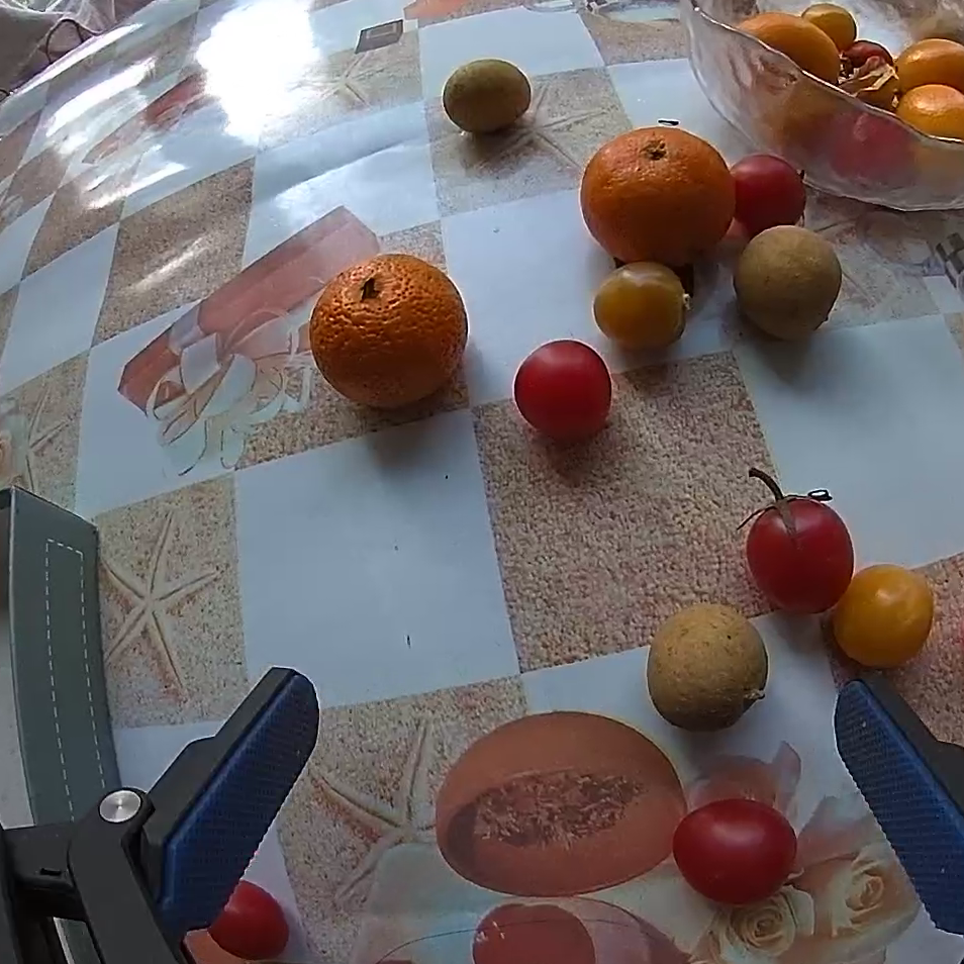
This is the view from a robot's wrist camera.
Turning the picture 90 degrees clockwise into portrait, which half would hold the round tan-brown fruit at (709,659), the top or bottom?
Bottom

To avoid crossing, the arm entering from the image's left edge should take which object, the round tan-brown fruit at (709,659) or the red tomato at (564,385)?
The red tomato

